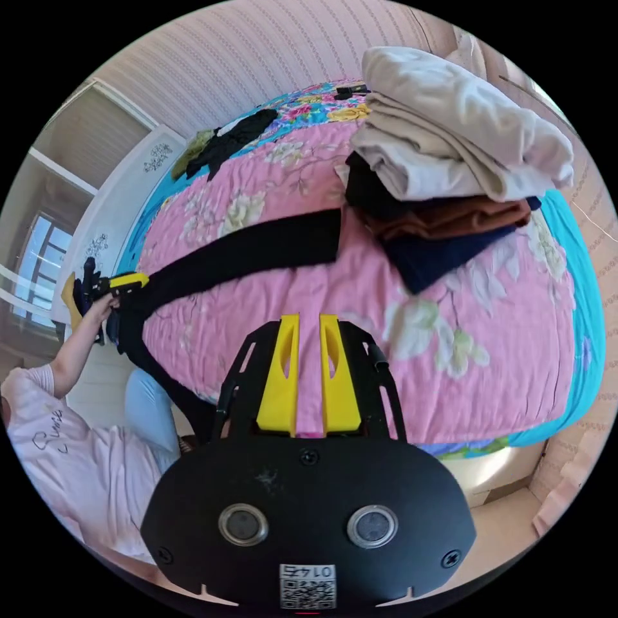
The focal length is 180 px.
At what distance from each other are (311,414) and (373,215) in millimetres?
281

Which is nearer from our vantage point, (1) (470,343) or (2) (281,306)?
(1) (470,343)

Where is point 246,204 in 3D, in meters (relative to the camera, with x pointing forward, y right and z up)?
(0.403, -0.163, 0.287)

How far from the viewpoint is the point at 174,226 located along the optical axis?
0.549 m

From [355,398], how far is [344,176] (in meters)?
0.404

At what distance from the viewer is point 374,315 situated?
23.5 centimetres

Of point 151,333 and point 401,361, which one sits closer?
point 401,361

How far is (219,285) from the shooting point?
14.01 inches

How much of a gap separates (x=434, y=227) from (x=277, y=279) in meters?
0.242

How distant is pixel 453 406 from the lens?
17.3 cm

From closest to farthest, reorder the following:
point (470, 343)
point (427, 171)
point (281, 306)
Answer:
point (427, 171) → point (470, 343) → point (281, 306)

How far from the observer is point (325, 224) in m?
0.274

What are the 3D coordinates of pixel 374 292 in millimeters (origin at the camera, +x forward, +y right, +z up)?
(241, 91, 31)

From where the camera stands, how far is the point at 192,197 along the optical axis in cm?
55.3

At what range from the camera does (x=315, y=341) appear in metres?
0.254

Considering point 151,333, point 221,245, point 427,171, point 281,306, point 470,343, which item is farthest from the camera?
point 151,333

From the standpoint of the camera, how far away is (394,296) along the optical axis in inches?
9.08

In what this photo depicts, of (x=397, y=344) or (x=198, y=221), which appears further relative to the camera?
(x=198, y=221)

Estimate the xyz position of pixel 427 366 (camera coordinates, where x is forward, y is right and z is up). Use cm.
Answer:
(19.7, 15.0, -6.6)

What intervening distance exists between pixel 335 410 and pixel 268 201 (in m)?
0.446

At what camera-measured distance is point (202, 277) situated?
366mm

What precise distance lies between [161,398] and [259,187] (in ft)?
2.547

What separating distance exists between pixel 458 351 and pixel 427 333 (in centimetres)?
5.1
